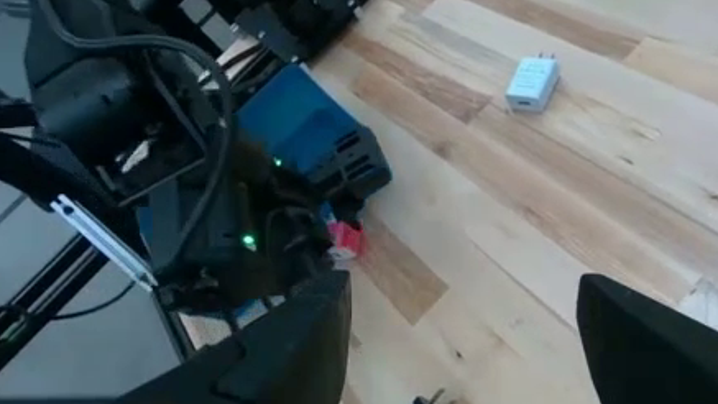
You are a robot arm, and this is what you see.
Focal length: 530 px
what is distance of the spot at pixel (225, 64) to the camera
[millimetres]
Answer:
About 825mm.
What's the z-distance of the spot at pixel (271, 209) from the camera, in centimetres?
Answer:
It's 38.5cm away.
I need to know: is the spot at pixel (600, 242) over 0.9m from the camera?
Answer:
no
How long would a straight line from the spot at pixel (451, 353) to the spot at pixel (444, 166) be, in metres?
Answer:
The distance is about 0.188m.
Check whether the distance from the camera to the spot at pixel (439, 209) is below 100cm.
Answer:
yes
